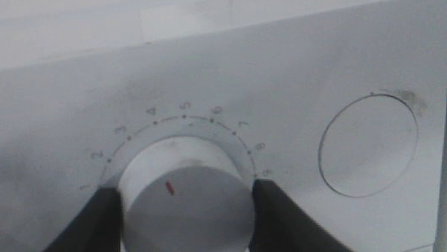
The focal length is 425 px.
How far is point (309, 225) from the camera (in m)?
0.09
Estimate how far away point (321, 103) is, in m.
0.13
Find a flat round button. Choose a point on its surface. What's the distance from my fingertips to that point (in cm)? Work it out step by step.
Where the fingertips would meet: at (192, 249), depth ≈ 11.6 cm
Flat round button: at (369, 142), depth ≈ 13.7 cm
Forward = object depth - fingertip depth = 13.7 - 11.6 = 2.1 cm
Right of the fingertips ≈ 5.8 cm
Down from the fingertips ≈ -2.7 cm
Distance = sqrt(forward^2 + right^2 + down^2) = sqrt(2.1^2 + 5.8^2 + (-2.7)^2) = 6.7 cm
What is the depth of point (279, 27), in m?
0.12
